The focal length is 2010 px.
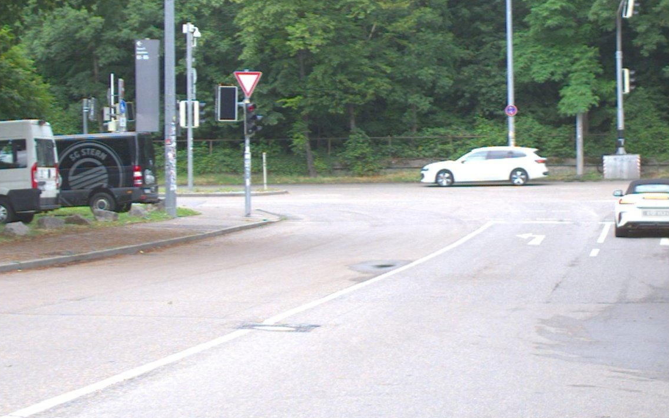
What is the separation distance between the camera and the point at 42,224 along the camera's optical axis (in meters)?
42.3

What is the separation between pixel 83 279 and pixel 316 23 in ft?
163

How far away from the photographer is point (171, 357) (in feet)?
56.7

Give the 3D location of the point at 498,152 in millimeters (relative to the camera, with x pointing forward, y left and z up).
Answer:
(77474, -6277, 2164)

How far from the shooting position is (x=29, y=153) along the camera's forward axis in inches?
1820

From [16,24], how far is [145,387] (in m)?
29.5

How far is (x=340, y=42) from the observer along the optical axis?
78501 millimetres

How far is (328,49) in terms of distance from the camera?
77.5 meters

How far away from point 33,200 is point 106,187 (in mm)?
9434

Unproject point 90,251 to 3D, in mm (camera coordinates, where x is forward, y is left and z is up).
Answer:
(37580, 4571, -785)

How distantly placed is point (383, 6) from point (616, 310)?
183 ft

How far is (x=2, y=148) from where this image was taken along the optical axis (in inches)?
1833

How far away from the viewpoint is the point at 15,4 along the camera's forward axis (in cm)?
4166

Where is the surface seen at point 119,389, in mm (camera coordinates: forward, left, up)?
(14697, 1575, -1315)

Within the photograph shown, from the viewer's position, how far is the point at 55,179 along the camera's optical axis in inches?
1821

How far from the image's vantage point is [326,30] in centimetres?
7883
